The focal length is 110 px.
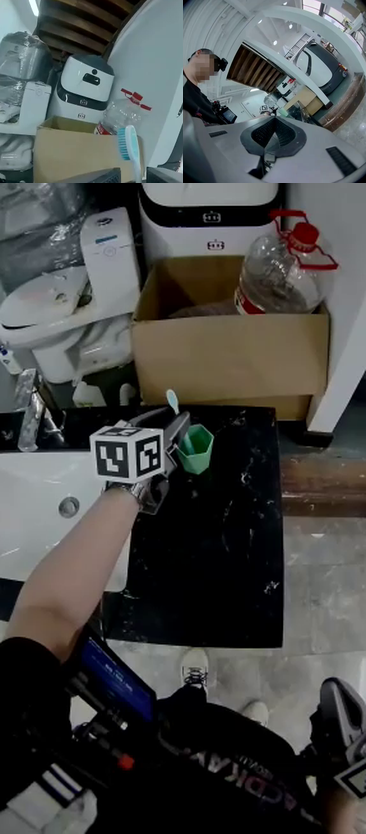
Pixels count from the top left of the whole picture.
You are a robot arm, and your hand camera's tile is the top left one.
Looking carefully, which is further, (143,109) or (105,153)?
(143,109)

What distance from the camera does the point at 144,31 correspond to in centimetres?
109.3

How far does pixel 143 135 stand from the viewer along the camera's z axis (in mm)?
565

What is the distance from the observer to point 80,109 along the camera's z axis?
3.346 ft

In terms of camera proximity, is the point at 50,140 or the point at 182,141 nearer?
the point at 50,140

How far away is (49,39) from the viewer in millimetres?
2033

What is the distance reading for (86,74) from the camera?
3.409 feet

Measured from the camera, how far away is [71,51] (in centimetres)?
210.4

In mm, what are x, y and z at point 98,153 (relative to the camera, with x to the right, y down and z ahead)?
(14, 280, 440)

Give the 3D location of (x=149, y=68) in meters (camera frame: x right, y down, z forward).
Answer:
(0.439, -0.200, 0.757)

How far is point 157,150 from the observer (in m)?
0.451

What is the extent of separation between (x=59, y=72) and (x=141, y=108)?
1.628m

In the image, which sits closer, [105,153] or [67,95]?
[105,153]

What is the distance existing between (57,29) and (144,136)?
206.4 cm

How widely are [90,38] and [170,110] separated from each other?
1.857 metres

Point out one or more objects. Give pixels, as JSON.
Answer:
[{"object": "toothbrush", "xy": [133, 146]}]

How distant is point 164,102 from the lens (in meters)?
0.500

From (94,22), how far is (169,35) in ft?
4.442
